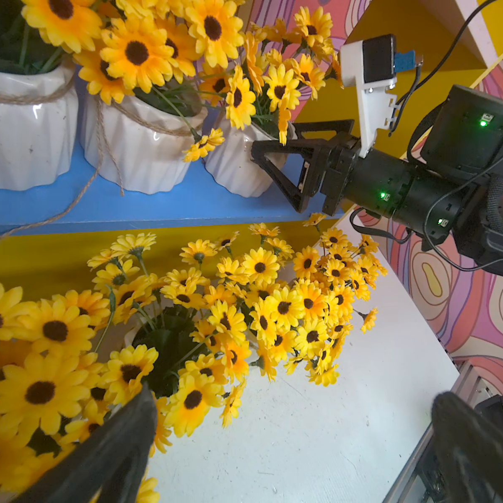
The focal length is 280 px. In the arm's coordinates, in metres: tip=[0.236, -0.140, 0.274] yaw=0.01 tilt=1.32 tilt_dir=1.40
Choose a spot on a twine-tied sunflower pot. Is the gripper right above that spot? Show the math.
Twine-tied sunflower pot: pixel (3, 119)
Where the gripper would land: (122, 495)
Error right in the picture ~ -0.158 m
Error up in the picture ~ 0.130 m
Picture right, in the arm's axes = (cos(yaw), sin(yaw)) = (cos(0.01), sin(0.01)) = (1.000, 0.010)
Picture up, in the arm's axes = (-sin(yaw), cos(yaw)) = (-0.010, 1.000)
Move = error right * picture right + error up * picture up = -0.158 * (1.000, 0.010) + 0.130 * (-0.010, 1.000) = (-0.159, 0.128) m
Goal = tip + move = (0.236, -0.140) + (-0.159, 0.128) = (0.077, -0.012) m
Length of the move = sqrt((-0.159)**2 + 0.128**2) = 0.204 m
Lined up (within 0.02 m)? 0.204 >= 0.02, so no
